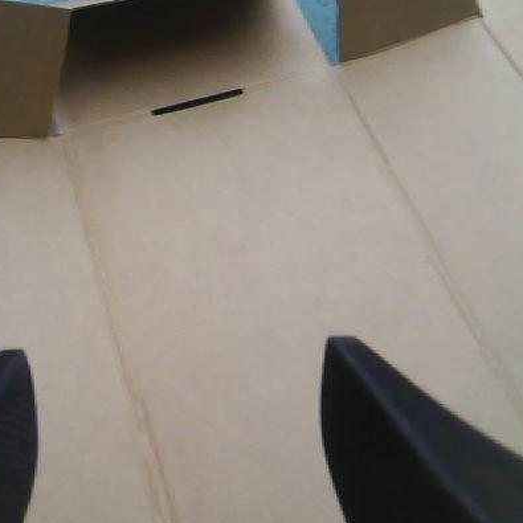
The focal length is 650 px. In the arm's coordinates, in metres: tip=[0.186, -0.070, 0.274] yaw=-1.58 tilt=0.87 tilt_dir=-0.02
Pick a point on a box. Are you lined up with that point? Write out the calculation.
Box: at (254, 238)
Where the gripper would land if lowered vertically: (174, 506)
Offset right in the image ≈ 0.049 m
Offset up in the image ≈ 0.134 m
Image right, in the arm's axes = (cos(yaw), sin(yaw)) = (cos(-1.58), sin(-1.58)) = (-0.009, -1.000)
Image up, in the arm's axes = (-sin(yaw), cos(yaw)) = (1.000, -0.009)
Move = offset right × image right + offset up × image up = 0.049 × (-0.009, -1.000) + 0.134 × (1.000, -0.009) = (0.134, -0.050) m
Target = tip + move = (0.186, -0.070) + (0.134, -0.050) = (0.320, -0.120) m
Distance to move = √(0.134² + (-0.050)²) = 0.143 m
Lined up (within 0.02 m)? 0.143 ≥ 0.02, so no
